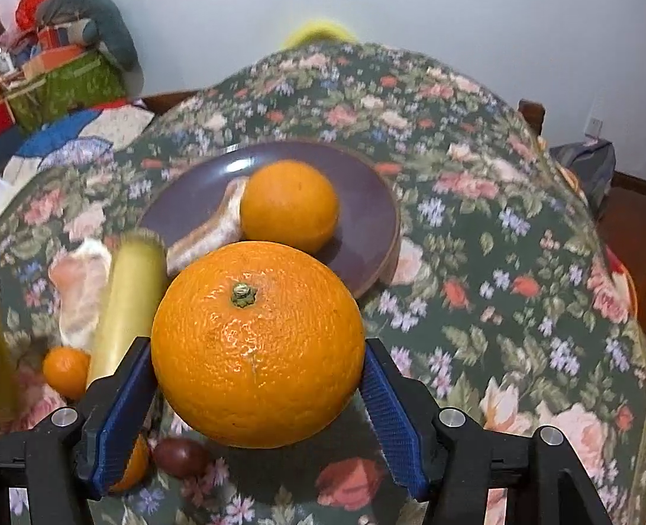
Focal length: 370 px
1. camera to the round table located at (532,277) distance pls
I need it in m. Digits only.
0.239
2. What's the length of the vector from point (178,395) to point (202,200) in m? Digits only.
0.223
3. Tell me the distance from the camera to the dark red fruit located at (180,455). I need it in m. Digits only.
0.137
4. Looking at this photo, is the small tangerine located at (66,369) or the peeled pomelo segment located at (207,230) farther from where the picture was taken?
peeled pomelo segment
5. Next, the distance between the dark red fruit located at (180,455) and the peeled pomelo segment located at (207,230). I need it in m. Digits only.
0.148
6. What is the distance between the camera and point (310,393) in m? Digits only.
0.091
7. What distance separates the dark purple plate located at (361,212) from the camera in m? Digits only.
0.255
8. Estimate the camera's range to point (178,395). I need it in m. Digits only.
0.087
